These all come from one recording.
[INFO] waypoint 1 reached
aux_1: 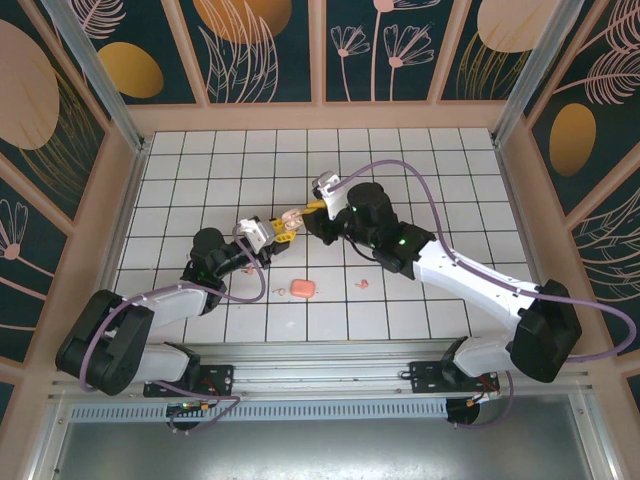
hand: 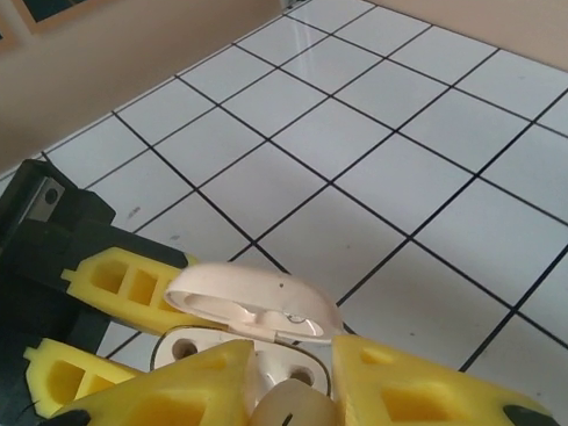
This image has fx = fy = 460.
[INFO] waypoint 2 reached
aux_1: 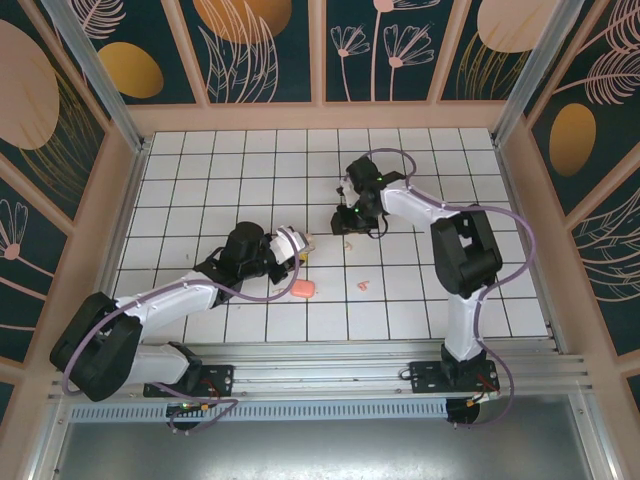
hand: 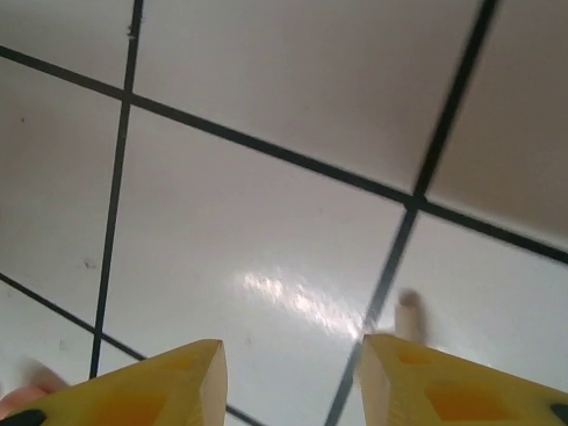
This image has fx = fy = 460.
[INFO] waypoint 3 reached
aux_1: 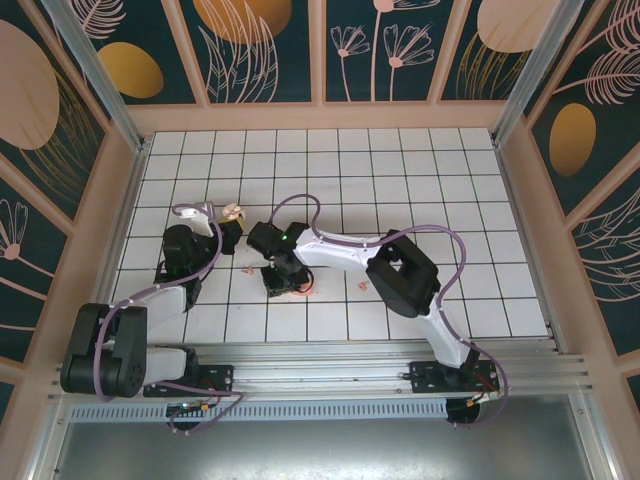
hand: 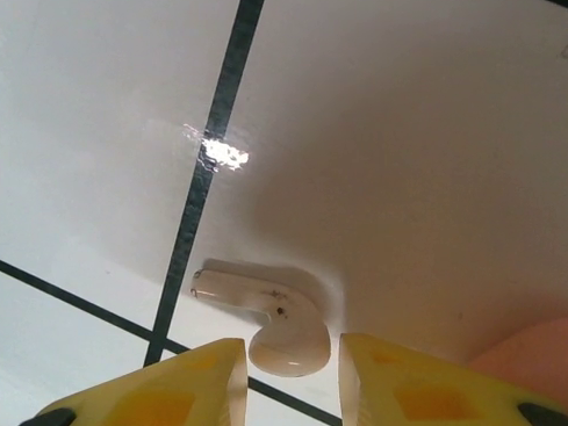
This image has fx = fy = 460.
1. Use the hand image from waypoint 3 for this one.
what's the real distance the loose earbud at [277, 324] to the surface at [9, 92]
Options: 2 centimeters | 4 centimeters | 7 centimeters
7 centimeters
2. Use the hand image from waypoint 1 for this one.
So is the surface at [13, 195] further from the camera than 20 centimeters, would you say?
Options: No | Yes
No
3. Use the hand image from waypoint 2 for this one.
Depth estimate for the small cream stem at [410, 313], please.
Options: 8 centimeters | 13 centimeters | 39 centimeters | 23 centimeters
13 centimeters
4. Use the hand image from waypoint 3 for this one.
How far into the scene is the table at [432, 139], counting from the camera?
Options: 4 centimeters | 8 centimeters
8 centimeters
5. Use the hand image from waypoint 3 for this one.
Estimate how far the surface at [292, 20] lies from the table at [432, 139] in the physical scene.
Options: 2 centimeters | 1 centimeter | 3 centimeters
3 centimeters
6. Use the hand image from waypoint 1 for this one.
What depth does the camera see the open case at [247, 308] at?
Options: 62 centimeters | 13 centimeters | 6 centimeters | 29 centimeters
13 centimeters
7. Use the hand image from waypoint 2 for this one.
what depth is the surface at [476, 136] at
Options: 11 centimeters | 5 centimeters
11 centimeters
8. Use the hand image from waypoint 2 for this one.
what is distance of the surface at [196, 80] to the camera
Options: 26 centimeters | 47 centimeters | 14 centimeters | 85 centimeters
14 centimeters
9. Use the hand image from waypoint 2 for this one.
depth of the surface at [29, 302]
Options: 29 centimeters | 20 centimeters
20 centimeters
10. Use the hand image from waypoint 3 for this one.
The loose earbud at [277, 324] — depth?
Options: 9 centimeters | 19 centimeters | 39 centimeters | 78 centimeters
9 centimeters
